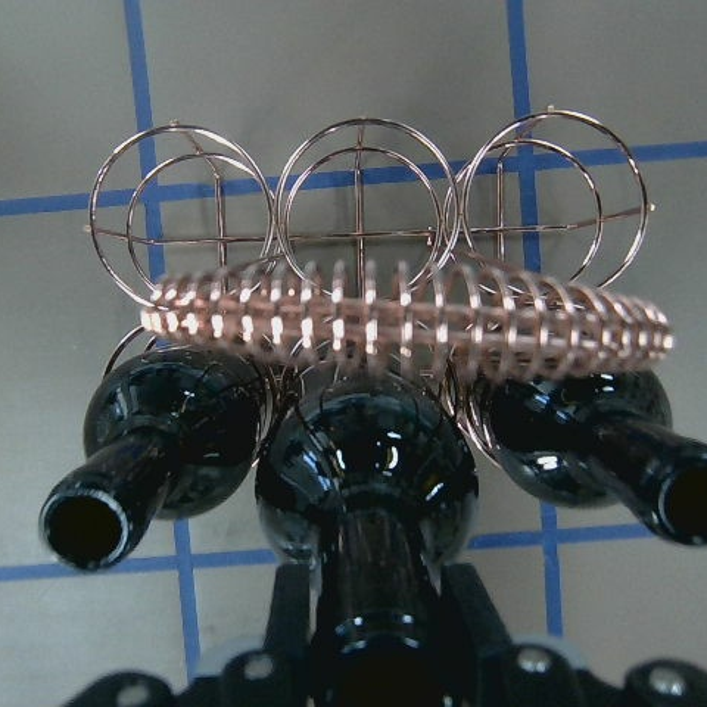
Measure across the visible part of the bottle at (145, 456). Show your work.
True size ≈ 6.5 cm
Edge pixels: (84, 429), (231, 494)
Size in the image = √((231 − 84)² + (494 − 429)²) = 161 px
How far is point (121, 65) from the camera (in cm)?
42.6
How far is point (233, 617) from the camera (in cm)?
44.8
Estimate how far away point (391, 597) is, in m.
0.132
